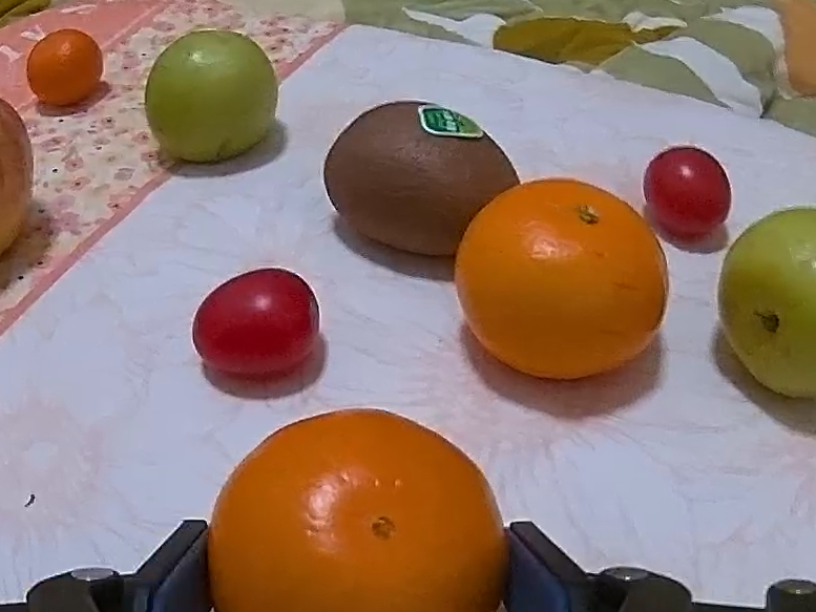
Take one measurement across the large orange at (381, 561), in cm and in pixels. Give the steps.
True span ≈ 5.3 cm
Edges: (209, 538), (503, 578)
Span in pixels = √((503 - 209)² + (578 - 538)²) = 297 px
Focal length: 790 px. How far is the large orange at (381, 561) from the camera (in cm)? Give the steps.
Distance = focal length × true span / span in pixels = 790 × 5.3 / 297 = 14.1 cm
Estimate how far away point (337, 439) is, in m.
0.14
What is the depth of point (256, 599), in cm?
12.9
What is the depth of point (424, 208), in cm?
23.0
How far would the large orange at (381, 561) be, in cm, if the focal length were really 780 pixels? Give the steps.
Distance = focal length × true span / span in pixels = 780 × 5.3 / 297 = 13.9 cm
